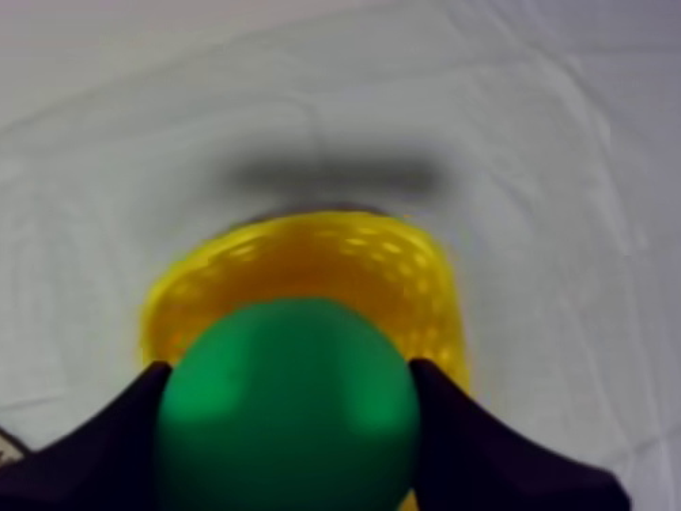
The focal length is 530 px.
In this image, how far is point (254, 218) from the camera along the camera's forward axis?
39.4 centimetres

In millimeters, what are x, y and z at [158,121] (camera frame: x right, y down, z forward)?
(-145, -108, 396)

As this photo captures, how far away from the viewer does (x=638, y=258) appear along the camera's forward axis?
0.416 metres

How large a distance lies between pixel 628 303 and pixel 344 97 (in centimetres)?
29.9

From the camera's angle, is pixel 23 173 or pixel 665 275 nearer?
pixel 23 173

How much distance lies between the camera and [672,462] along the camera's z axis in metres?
0.397

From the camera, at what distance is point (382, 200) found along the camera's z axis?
40.3 centimetres

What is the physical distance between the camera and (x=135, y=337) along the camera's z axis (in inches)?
14.81

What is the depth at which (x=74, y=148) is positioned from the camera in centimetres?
38.9

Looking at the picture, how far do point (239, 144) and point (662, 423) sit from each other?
0.443m

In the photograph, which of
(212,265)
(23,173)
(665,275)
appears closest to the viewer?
(212,265)

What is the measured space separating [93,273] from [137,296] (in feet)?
0.138

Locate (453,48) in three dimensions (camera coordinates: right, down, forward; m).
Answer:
(0.099, -0.178, 0.424)

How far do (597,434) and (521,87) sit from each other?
30.5cm

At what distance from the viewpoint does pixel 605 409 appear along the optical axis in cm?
39.8

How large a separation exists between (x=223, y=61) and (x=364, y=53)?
117 millimetres

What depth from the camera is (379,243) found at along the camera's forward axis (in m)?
0.307

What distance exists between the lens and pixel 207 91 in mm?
402

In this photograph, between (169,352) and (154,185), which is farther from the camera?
(154,185)

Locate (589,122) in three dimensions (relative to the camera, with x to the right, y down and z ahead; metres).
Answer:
(0.224, -0.118, 0.427)

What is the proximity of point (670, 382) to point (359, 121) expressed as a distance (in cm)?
36.3

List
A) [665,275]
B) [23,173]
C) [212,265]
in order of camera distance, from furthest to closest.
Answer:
[665,275] > [23,173] > [212,265]

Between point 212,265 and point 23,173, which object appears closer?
point 212,265
